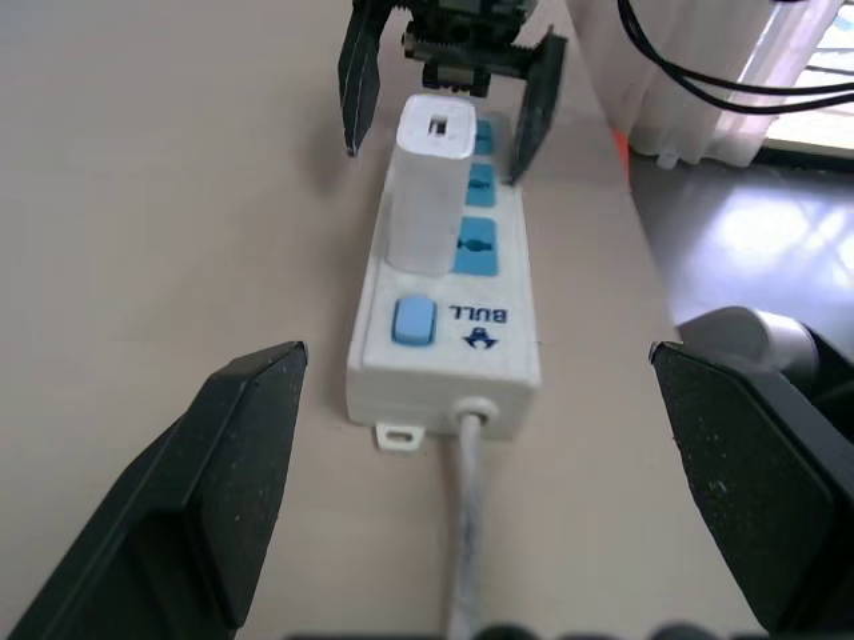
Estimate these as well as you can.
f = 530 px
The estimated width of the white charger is 0.022 m.
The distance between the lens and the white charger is 0.149 m.
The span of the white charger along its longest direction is 0.055 m.
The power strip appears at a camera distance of 0.162 m.
